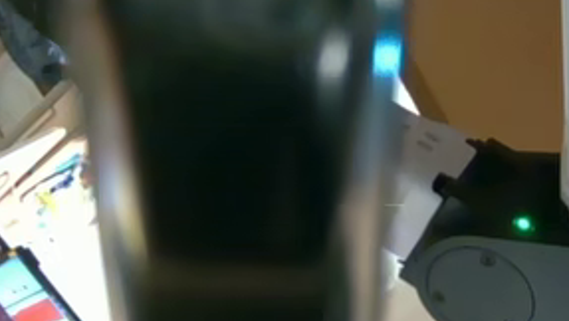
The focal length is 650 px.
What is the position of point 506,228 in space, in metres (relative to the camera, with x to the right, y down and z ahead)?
(0.098, 0.030, 0.282)

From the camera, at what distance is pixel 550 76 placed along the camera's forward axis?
0.735 metres

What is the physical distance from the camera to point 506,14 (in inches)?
29.08

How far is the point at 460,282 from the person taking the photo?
29.2 cm

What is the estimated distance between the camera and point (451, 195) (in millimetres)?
309

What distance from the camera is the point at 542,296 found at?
0.909 feet

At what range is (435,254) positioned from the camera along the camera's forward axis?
0.958 ft

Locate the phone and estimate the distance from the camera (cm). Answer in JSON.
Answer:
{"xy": [42, 316], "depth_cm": 166.8}

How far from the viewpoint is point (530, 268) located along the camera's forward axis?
27.4cm

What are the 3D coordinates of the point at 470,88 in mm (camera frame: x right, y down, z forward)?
(232, -90, 803)

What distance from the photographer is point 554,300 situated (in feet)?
0.903
